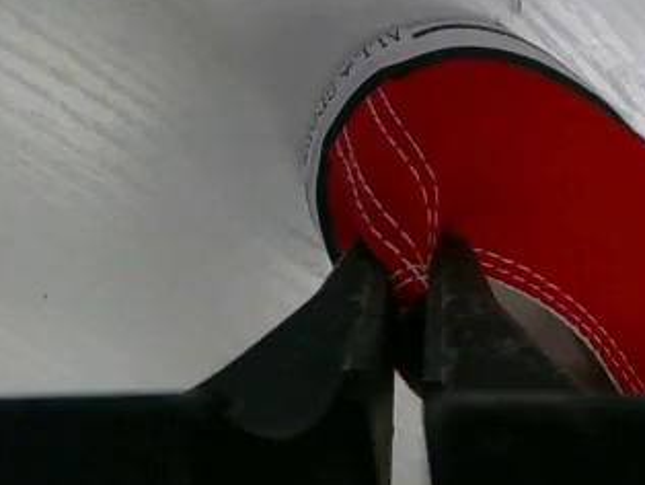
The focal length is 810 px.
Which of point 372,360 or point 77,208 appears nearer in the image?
point 372,360

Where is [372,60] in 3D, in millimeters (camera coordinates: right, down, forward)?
(10, -38, 164)

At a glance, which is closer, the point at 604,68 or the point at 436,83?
the point at 436,83

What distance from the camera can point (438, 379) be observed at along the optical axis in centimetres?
8.3

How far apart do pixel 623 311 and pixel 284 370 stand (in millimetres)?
98

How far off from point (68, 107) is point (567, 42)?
0.110m

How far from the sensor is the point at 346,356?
0.298 feet

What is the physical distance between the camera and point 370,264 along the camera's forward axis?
0.411ft

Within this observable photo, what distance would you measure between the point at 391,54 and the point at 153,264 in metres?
0.073

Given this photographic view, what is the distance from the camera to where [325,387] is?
0.268 ft

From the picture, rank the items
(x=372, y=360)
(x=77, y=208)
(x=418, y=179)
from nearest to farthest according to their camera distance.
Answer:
(x=372, y=360) → (x=418, y=179) → (x=77, y=208)

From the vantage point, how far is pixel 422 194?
0.452ft

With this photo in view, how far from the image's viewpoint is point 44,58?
0.171m

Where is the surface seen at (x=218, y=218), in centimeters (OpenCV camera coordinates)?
(-2.3, -0.6, 18.7)

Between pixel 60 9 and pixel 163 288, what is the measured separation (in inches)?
2.57

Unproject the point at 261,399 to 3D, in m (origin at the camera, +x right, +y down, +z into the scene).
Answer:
(-0.005, 0.014, 0.078)

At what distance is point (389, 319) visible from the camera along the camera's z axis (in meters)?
0.112

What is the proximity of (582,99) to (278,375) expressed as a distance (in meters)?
0.098

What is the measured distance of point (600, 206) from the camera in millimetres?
157

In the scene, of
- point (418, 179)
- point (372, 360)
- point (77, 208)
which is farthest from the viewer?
point (77, 208)

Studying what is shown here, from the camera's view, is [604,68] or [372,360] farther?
[604,68]

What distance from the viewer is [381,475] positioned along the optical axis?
103 millimetres

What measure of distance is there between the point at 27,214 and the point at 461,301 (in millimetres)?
113
